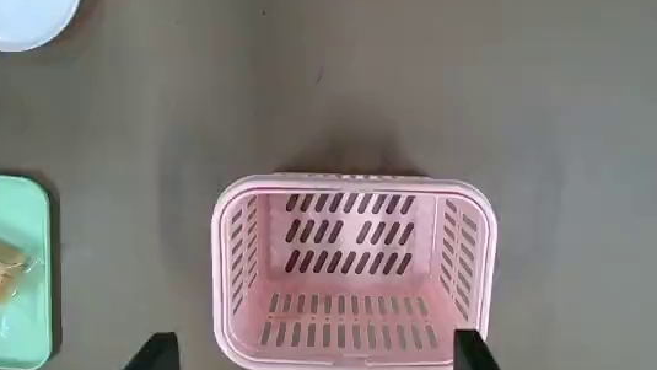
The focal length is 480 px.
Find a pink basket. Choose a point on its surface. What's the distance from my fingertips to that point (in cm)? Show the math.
Where the fingertips would meet: pixel (320, 333), depth ~ 15.6 cm
Pink basket: pixel (346, 274), depth ~ 62.5 cm
Forward = object depth - fingertip depth = 62.5 - 15.6 = 46.9 cm
Right of the fingertips ~ 0.9 cm
Down from the fingertips ~ 8.7 cm
Straight-line distance = sqrt(forward**2 + right**2 + down**2) = sqrt(46.9**2 + 0.9**2 + 8.7**2) = 47.7 cm
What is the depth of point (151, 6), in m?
0.56
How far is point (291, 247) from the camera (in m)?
0.62
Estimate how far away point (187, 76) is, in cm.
57.6
